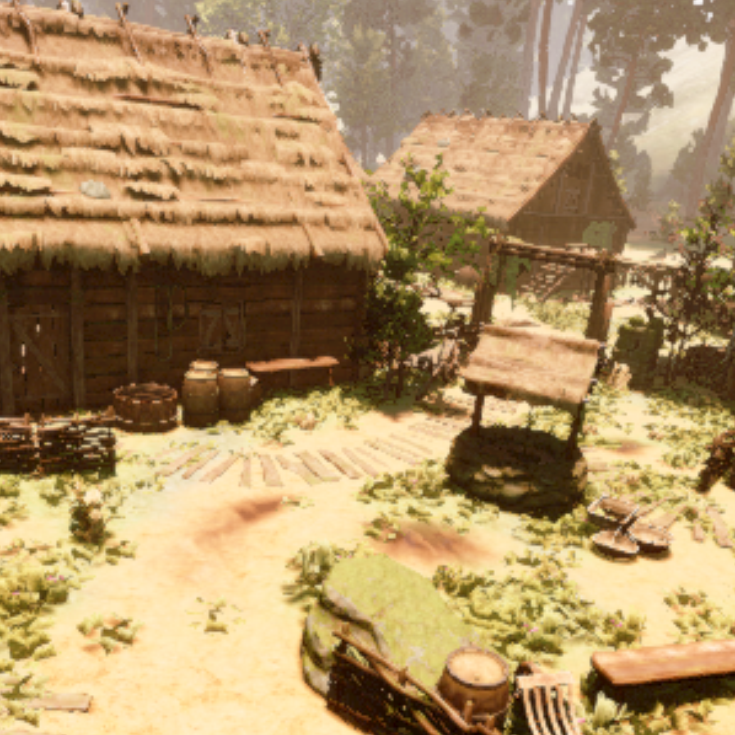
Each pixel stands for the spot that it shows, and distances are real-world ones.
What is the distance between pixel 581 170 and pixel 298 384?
24.8m

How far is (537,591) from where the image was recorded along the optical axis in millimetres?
11080

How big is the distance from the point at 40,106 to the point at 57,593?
11.0 meters

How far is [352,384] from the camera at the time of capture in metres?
20.4

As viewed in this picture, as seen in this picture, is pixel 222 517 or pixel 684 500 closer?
pixel 222 517

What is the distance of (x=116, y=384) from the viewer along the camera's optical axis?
56.0 feet

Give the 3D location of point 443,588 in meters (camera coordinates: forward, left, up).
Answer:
(10.94, -1.09, -3.19)

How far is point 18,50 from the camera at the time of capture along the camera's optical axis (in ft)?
56.8

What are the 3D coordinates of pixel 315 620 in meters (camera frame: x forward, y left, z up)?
(8.92, 0.60, -2.98)

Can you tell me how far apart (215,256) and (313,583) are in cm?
896

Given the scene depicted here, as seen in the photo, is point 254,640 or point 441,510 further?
point 441,510

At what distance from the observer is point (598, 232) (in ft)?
133

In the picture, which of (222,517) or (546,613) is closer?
(546,613)

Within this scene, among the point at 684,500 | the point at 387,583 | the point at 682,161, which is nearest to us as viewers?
the point at 387,583

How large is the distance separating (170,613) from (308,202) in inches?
463

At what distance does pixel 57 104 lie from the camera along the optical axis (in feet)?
55.6

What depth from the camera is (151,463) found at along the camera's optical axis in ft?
47.6

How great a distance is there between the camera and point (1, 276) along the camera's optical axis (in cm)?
1521

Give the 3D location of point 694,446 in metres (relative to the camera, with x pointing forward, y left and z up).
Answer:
(17.84, -7.50, -1.87)

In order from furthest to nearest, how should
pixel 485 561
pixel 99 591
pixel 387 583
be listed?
pixel 485 561, pixel 99 591, pixel 387 583

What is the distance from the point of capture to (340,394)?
62.5 ft

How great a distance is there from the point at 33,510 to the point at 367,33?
69731 mm

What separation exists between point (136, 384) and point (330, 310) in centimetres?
538
